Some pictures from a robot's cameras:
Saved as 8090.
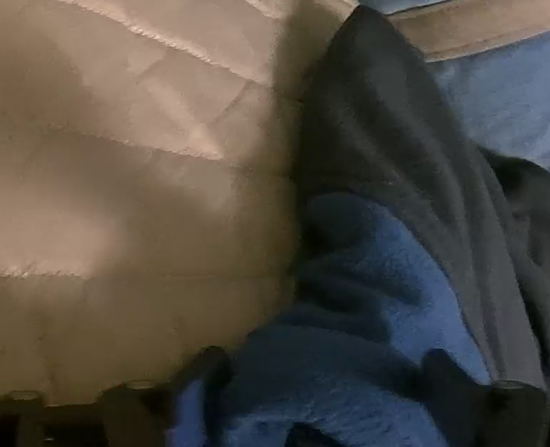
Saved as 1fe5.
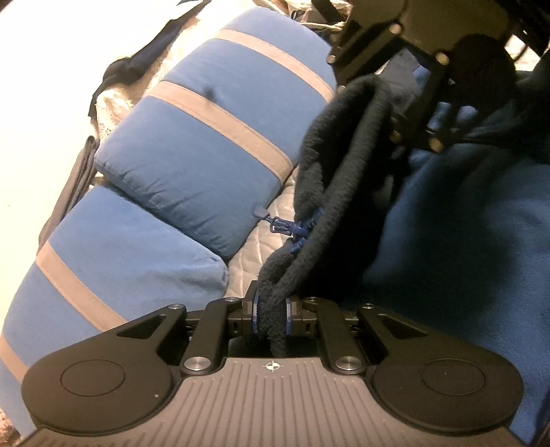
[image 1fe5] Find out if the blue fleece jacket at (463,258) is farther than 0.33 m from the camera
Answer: no
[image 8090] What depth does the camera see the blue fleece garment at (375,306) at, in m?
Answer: 0.164 m
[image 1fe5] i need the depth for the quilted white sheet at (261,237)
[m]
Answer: 0.407 m
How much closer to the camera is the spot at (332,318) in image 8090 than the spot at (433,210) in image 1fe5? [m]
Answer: 0.026 m
